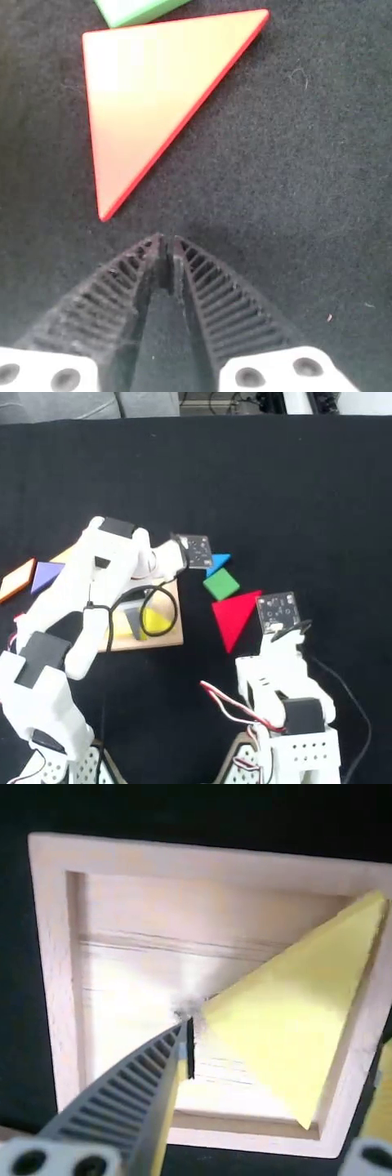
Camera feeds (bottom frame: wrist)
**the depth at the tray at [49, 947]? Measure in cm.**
13.0 cm.

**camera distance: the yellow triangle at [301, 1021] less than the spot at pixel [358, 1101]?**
Yes.

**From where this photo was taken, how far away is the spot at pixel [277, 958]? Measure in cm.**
12.3 cm.

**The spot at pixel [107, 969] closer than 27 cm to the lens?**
Yes.

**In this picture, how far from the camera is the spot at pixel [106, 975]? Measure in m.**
0.136 m.

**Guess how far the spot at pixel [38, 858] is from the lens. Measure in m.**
0.116 m.

